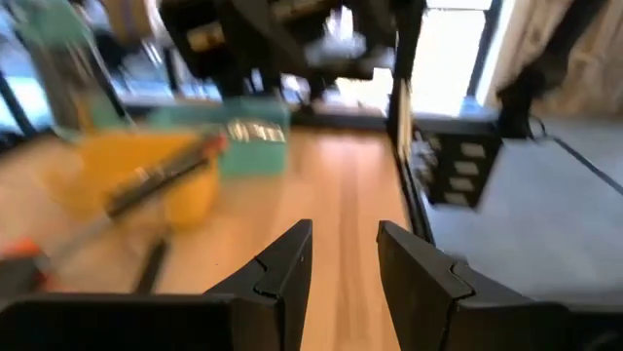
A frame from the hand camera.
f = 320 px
Length of the straight line joining the spot at (x=14, y=283) and the spot at (x=299, y=60)?
[a] 25.4cm
[b] 36.0cm
Answer: b
i need the depth for the spot at (x=428, y=88)
[a] 334.9cm
[b] 570.7cm
[c] 972.4cm
Answer: a
How far does the camera sit from the spot at (x=578, y=152)?
[a] 121.0cm
[b] 1004.6cm
[c] 496.2cm
[d] 245.0cm
Answer: d
